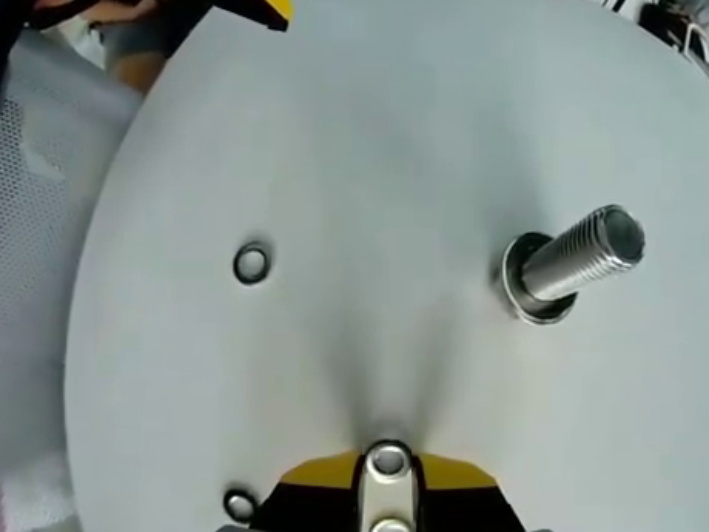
Now find how far the spot at pixel 310,350 is from the spot at pixel 521,275. [inches] Tell me briefly. ~3.5 inches
distance the spot at pixel 538,65 and the spot at pixel 136,392
[inches] Tell me briefly. That's roughly 12.2 inches.
What's the depth of the spot at pixel 231,518 in this frame, in inches? Tell me briefly. Estimated at 4.2 inches.
distance camera the spot at pixel 310,350
[inches] Tell me briefly. Maybe 5.0 inches.
Is the spot at pixel 538,65 located more distant from the camera compared to the spot at pixel 406,196? yes
In terms of distance to the camera, which is greater: the spot at pixel 458,188 or the spot at pixel 521,275? Tell me briefly. Probably the spot at pixel 458,188.
